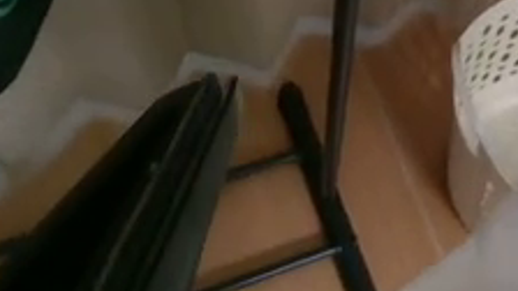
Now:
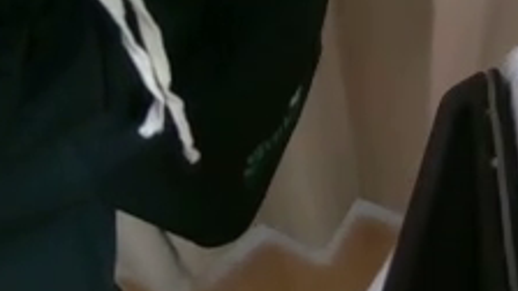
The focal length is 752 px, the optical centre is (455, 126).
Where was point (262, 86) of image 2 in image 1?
out of view
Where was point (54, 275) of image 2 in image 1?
out of view
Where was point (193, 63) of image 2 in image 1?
out of view
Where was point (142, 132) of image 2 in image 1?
out of view
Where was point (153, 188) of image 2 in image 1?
out of view
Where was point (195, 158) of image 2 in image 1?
out of view
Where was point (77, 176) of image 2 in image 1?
out of view
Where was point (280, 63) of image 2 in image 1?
out of view
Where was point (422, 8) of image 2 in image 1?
out of view
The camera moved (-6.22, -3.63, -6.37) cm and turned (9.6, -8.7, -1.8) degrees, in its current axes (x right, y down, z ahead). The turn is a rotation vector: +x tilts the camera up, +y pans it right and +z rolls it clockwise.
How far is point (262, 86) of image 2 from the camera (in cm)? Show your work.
In image 1: out of view, so can't triangulate
Depth by eye ≈ 59.9 cm
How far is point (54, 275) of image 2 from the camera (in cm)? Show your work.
In image 1: out of view, so can't triangulate
Depth by eye ≈ 47.7 cm
